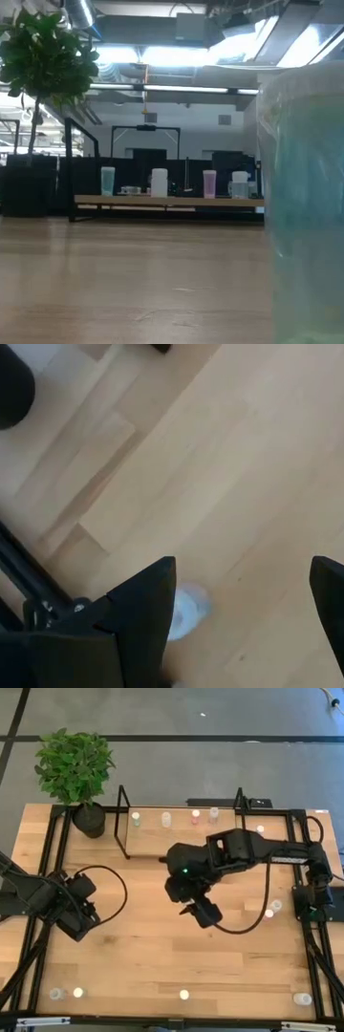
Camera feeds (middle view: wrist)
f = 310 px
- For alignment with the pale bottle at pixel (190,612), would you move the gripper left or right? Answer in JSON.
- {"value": "left"}
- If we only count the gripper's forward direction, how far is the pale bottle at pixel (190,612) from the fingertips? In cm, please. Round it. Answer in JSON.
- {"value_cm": 9}
